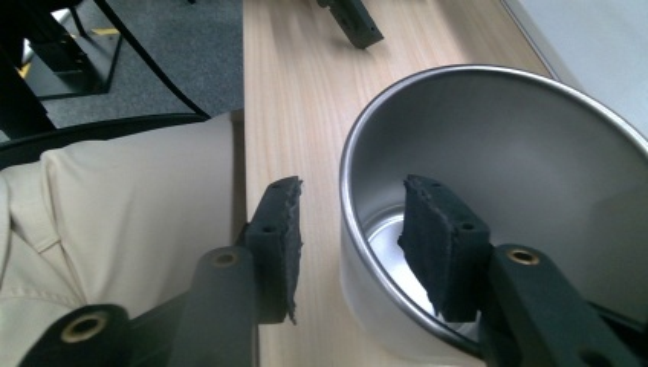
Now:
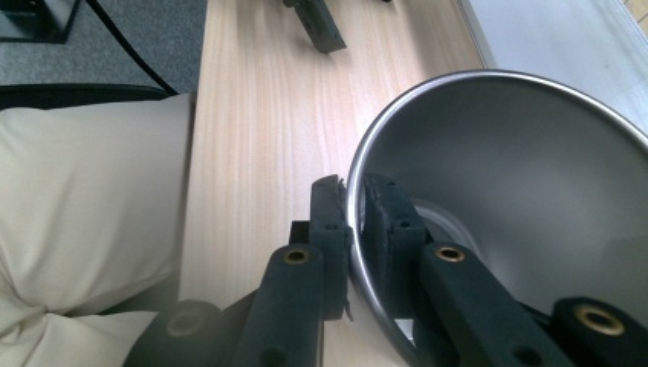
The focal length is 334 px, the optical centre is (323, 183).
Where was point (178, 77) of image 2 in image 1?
[209, 109]
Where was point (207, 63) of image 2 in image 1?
[249, 72]
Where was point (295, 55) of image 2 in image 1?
[333, 55]
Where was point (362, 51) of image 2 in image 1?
[399, 42]
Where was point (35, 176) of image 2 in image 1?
[100, 200]
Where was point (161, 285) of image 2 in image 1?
hidden
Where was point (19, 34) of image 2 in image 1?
[69, 90]
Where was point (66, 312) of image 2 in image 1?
hidden
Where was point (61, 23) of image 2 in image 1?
[104, 76]
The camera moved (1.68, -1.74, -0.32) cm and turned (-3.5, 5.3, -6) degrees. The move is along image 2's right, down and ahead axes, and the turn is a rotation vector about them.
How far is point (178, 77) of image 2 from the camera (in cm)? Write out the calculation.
In image 1: (209, 109)
Lens distortion: small
With the camera's turn undone = (209, 109) rotated by (3.5, -5.3, 6) degrees = (181, 70)
Shift in y = 70 - 77 = -7 px, too small to triangulate
Depth ≈ 102.0 cm
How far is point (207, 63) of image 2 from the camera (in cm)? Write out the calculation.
In image 1: (249, 72)
Lens distortion: small
With the camera's turn undone = (249, 72) rotated by (3.5, -5.3, 6) degrees = (228, 37)
Shift in y = 37 - 63 = -26 px
Pixels from centre = 37 - 183 = -146 px
Depth = (focal length × move down - pixels from centre × move ahead) / shift = (334 × (-1.74) - (-146) × (-0.32)) / (-26) = (-581.16 - 46.72) / (-26) = -627.88 / (-26) = 24.1 cm
